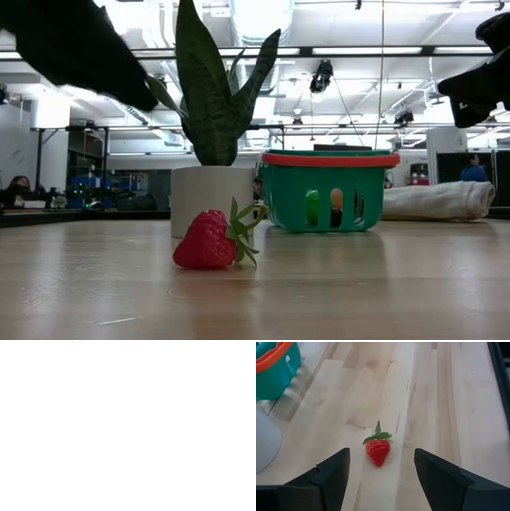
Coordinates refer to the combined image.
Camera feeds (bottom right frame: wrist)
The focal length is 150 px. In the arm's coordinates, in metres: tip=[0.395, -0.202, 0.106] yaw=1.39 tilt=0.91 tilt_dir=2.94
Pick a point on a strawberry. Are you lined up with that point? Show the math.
Strawberry: pixel (377, 451)
Spot straight below the gripper: (375, 484)
Gap right in the picture ≈ 0.003 m
Gap up in the picture ≈ 0.035 m
Picture right, in the arm's axes = (cos(yaw), sin(yaw)) = (cos(1.39), sin(1.39)) = (0.180, 0.984)
Picture up, in the arm's axes = (-sin(yaw), cos(yaw)) = (-0.984, 0.180)
Move = gap right × picture right + gap up × picture up = 0.003 × (0.180, 0.984) + 0.035 × (-0.984, 0.180) = (-0.034, 0.009) m
New position = tip + move = (0.395, -0.202) + (-0.034, 0.009) = (0.361, -0.193) m
Length of the move = √((-0.034)² + 0.009²) = 0.035 m
Lined up (within 0.02 m)? 0.035 ≥ 0.02, so no
